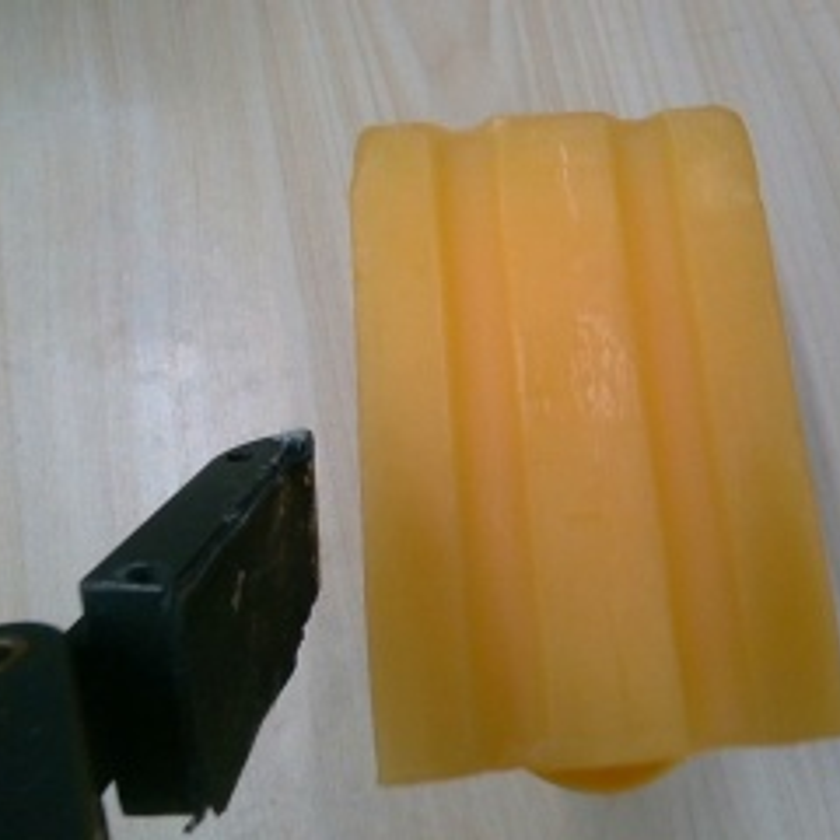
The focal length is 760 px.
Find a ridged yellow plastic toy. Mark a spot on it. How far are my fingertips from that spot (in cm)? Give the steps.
Where the fingertips would meet: pixel (577, 463), depth ≈ 11.2 cm
Ridged yellow plastic toy: pixel (589, 435), depth ≈ 11.9 cm
Forward = object depth - fingertip depth = 11.9 - 11.2 = 0.7 cm
Right of the fingertips ≈ 0.3 cm
Down from the fingertips ≈ -0.4 cm
Total distance = sqrt(forward^2 + right^2 + down^2) = sqrt(0.7^2 + 0.3^2 + (-0.4)^2) = 0.9 cm
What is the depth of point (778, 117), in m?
0.234
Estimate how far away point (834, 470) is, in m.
0.208
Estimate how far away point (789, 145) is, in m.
0.231
